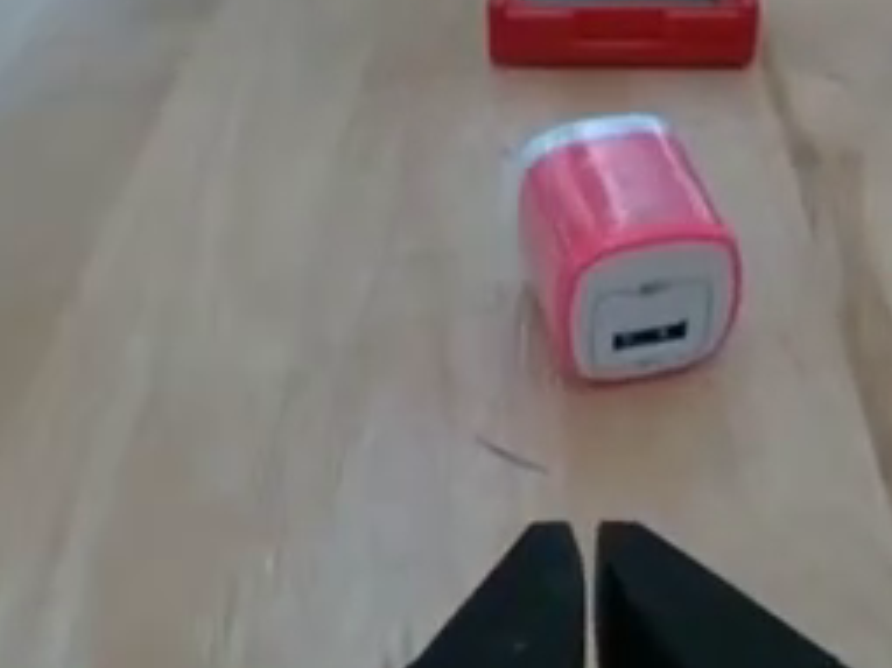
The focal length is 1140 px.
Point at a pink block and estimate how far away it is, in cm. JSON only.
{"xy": [627, 246], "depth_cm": 16.8}
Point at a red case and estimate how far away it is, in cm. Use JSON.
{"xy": [624, 1], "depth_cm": 25.9}
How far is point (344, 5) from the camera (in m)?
0.300
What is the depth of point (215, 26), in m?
0.295
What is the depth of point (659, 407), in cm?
18.2
